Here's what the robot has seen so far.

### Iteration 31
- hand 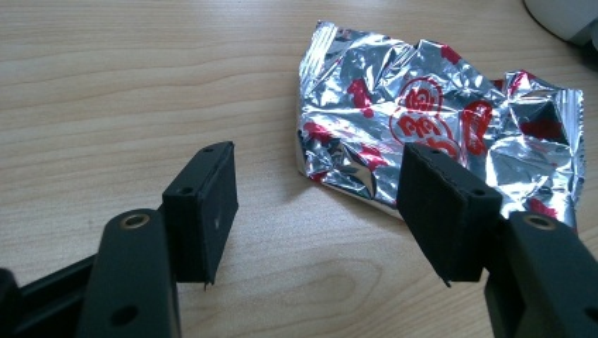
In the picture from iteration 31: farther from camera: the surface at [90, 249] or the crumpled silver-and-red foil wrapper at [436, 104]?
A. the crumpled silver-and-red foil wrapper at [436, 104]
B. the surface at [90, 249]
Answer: A
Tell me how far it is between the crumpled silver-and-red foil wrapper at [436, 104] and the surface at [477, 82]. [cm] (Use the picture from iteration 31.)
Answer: 2.7 centimeters

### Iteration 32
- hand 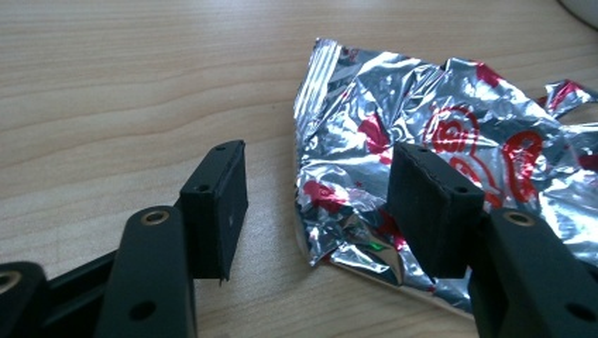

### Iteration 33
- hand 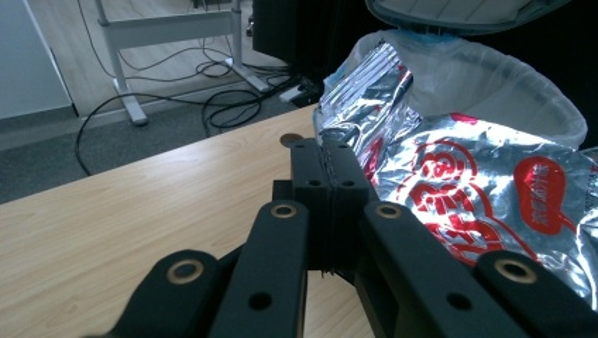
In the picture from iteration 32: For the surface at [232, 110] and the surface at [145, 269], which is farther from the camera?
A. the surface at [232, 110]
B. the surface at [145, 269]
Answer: A

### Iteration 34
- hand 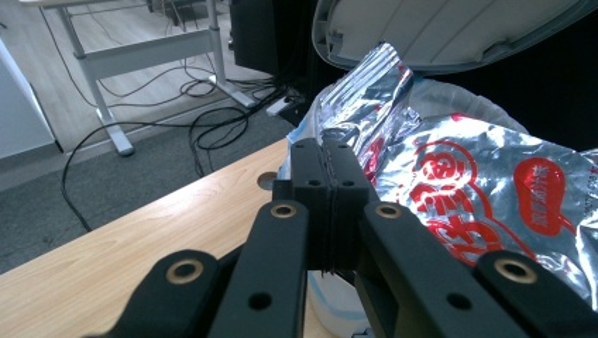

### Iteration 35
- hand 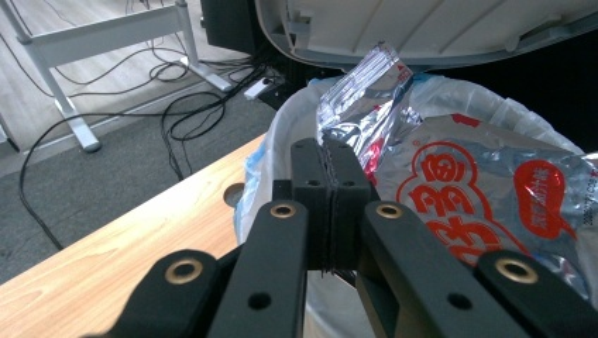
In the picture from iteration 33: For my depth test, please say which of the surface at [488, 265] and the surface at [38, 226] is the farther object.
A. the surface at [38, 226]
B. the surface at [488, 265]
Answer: A
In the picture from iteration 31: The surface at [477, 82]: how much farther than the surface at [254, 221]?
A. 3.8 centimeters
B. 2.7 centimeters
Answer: A
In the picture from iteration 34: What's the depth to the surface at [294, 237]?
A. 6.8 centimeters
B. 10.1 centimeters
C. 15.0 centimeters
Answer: A
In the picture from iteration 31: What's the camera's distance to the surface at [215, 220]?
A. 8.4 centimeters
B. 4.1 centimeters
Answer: A
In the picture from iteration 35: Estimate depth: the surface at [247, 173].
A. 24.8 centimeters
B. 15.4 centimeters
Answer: A
